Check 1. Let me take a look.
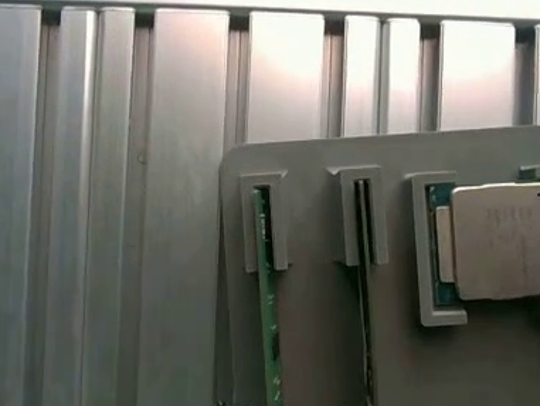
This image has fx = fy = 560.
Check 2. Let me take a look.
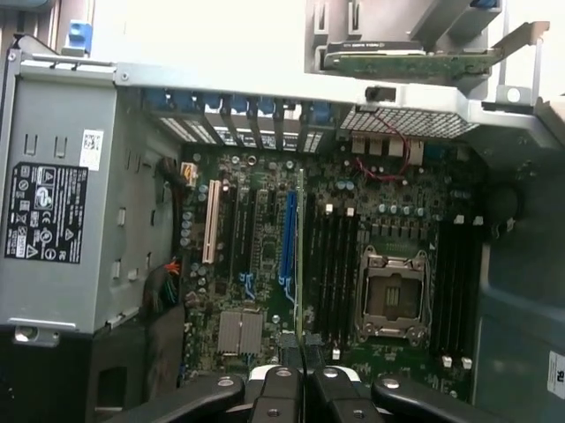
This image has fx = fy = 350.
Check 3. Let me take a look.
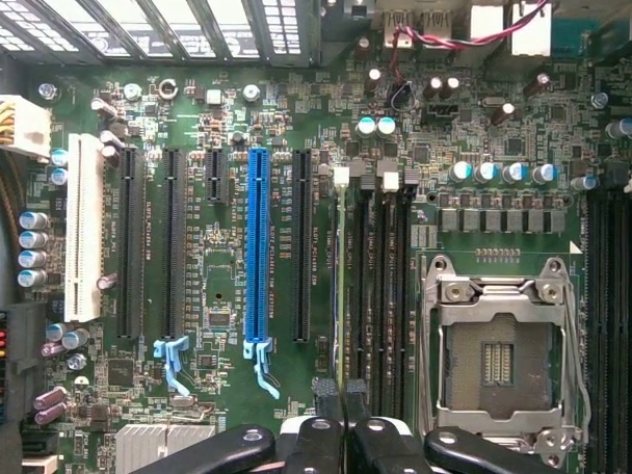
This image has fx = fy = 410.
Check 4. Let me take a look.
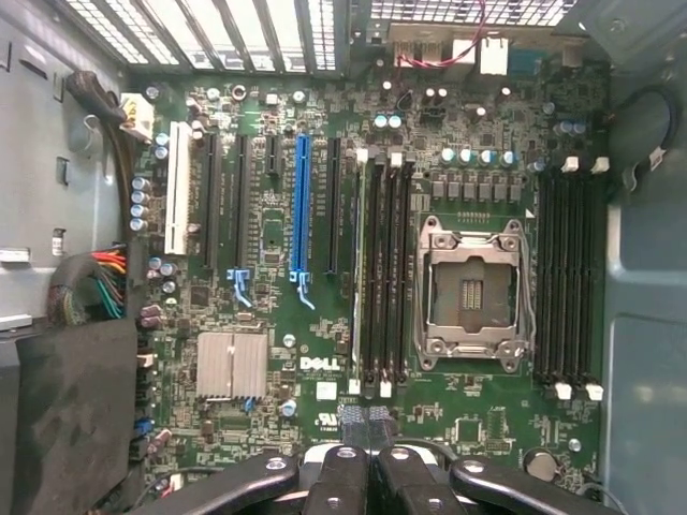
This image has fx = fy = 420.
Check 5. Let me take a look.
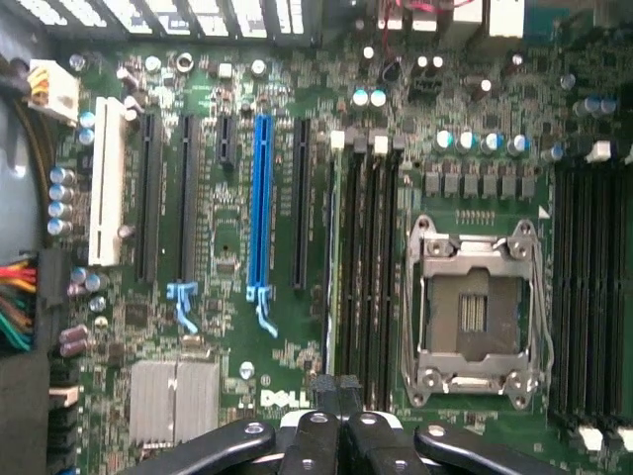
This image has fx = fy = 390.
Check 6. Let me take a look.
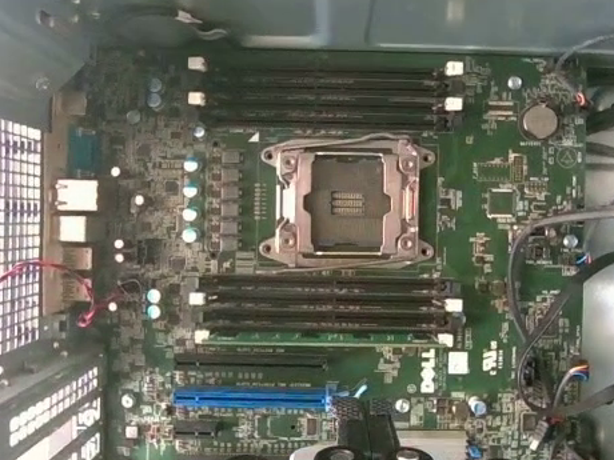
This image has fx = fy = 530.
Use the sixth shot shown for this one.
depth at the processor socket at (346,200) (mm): 316
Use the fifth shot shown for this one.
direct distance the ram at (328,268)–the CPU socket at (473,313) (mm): 83
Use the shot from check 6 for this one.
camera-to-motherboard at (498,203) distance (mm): 313
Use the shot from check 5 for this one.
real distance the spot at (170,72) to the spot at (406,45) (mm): 133
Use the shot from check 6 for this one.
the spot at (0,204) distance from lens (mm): 255
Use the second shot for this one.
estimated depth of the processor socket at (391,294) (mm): 368
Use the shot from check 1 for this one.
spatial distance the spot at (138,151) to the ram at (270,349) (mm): 100
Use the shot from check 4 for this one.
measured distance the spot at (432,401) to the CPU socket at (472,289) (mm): 82
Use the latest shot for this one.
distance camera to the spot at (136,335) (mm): 327
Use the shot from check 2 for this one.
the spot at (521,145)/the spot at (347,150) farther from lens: spot at (347,150)
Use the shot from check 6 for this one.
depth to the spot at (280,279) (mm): 319
